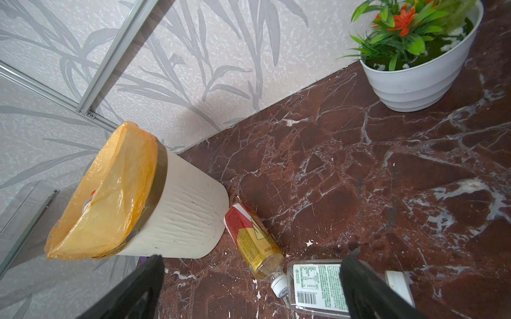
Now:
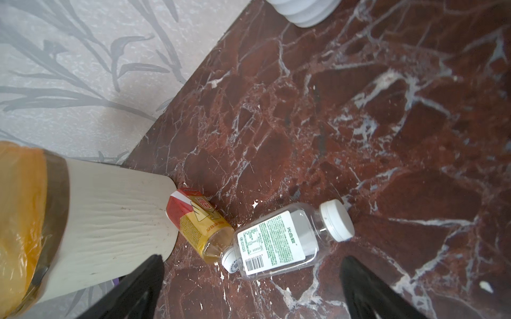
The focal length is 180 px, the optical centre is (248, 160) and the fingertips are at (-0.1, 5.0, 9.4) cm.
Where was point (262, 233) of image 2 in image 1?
[320, 274]
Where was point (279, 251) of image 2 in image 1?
[335, 297]
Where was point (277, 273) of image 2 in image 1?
[329, 316]
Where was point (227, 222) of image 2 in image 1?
[279, 249]
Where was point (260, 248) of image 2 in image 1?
[315, 286]
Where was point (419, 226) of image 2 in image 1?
out of view
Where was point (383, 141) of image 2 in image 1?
[459, 238]
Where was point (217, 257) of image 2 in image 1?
[265, 277]
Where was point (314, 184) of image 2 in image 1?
[377, 249]
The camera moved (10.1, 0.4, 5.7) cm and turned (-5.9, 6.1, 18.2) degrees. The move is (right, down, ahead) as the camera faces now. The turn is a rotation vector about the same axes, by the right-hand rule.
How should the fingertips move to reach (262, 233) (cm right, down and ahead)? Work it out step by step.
Match in image 1: (320, 274)
Lens distortion: small
With the camera's turn undone = (320, 274) rotated by (5.9, -6.1, -18.2) degrees = (322, 223)
Parallax in x = 322 - 262 = 60 px
Pixels from centre = 322 - 248 = 74 px
Depth = (focal length * move right - pixels from centre * move ahead) / parallax = (180 * 10.1 - 74 * 5.7) / 60 = (1818 - 421.8) / 60 = 1396.2 / 60 = 23.3 cm
Right of the camera ~ 1.7 cm
Down from the camera ~ 8.8 cm
Offset = (right, down, depth) - fingertips = (1.7, 8.8, 23.3) - (-0.1, 5.0, 9.4) = (1.8, 3.8, 13.9) cm
Between the fingers? no
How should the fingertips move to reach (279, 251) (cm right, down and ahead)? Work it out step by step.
Match in image 1: (335, 297)
Lens distortion: small
With the camera's turn undone = (335, 297) rotated by (5.9, -6.1, -18.2) degrees = (339, 237)
Parallax in x = 339 - 279 = 60 px
Pixels from centre = 339 - 248 = 91 px
Depth = (focal length * move right - pixels from centre * move ahead) / parallax = (180 * 10.1 - 91 * 5.7) / 60 = (1818 - 518.7) / 60 = 1299.3 / 60 = 21.7 cm
Right of the camera ~ 3.7 cm
Down from the camera ~ 10.3 cm
Offset = (right, down, depth) - fingertips = (3.7, 10.3, 21.7) - (-0.1, 5.0, 9.4) = (3.8, 5.3, 12.3) cm
Between the fingers? no
